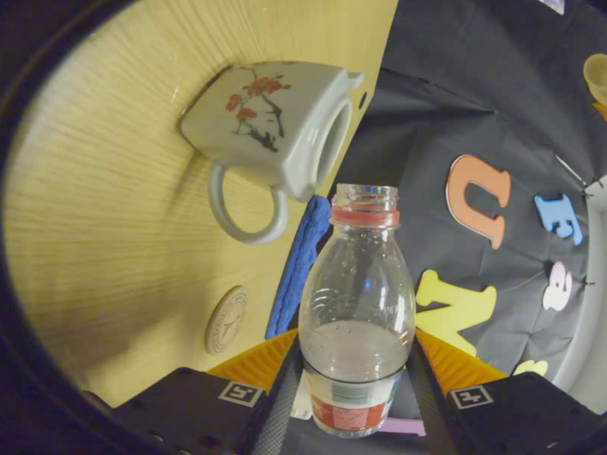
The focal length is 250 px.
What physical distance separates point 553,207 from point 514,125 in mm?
496

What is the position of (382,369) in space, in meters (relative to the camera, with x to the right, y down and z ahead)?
(0.032, 0.076, 0.091)

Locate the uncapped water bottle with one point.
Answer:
(357,304)

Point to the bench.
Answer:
(102, 266)

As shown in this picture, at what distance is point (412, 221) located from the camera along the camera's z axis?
0.675 m

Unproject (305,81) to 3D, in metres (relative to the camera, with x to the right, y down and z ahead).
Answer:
(-0.003, -0.062, 0.075)

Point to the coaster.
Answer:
[226,320]

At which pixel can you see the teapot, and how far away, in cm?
[276,127], 7.4 cm

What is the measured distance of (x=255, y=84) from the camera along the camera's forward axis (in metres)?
0.081

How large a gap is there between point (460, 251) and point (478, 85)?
28.99 inches

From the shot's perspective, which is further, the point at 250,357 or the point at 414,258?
the point at 414,258

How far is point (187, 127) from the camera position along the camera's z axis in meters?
0.090

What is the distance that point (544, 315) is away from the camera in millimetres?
559

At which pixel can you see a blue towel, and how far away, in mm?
(297,266), 441 mm

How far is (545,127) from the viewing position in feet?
1.765

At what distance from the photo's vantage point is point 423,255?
0.652 metres

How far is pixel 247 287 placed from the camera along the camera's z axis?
11.61 inches

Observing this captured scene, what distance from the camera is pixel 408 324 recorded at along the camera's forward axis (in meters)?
0.096

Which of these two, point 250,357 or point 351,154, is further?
point 351,154

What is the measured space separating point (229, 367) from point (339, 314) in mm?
60

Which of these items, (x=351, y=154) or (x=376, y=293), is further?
(x=351, y=154)

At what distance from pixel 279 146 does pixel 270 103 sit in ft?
0.072
